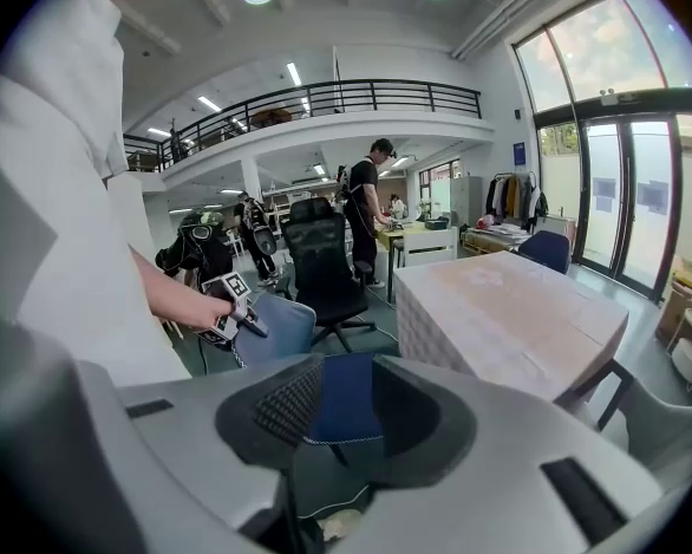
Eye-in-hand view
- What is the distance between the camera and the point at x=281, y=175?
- approx. 4.70 m
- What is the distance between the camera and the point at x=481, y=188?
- approx. 3.54 m
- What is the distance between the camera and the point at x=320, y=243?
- approx. 1.39 m
